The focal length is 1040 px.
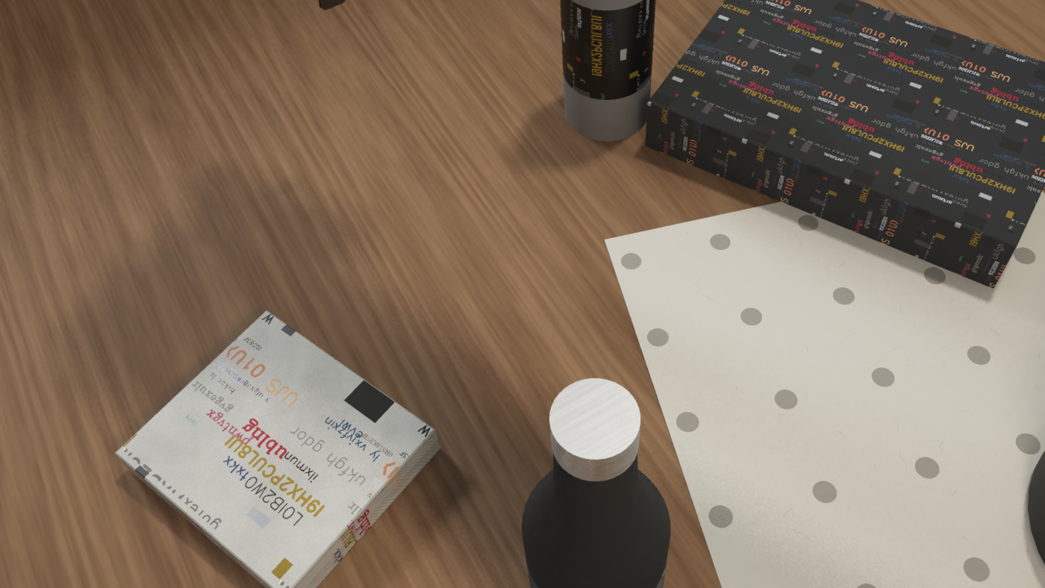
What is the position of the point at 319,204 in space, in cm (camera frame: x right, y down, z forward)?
(-13.7, -6.0, 70.5)

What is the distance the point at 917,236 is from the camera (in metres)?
0.635

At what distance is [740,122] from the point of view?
2.179 feet

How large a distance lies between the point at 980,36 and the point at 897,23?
3.68 inches

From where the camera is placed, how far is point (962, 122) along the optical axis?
652 millimetres

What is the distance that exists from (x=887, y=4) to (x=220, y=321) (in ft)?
1.754

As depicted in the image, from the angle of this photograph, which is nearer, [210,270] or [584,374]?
[584,374]

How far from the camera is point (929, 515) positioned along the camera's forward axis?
1.822 feet

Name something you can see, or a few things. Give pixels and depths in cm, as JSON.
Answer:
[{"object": "bottle", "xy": [596, 498], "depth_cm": 36.1}]

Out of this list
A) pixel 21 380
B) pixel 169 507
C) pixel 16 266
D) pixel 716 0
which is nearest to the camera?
pixel 169 507

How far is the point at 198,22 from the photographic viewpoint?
2.686 feet

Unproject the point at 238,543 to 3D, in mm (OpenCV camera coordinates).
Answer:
(-149, 131, 546)

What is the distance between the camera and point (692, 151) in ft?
2.269

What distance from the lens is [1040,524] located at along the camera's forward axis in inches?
20.96

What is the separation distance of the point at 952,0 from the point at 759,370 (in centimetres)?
36.3

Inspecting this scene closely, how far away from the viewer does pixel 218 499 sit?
0.561 m

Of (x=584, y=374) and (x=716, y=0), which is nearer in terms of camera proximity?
(x=584, y=374)

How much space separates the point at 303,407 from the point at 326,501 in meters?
0.060
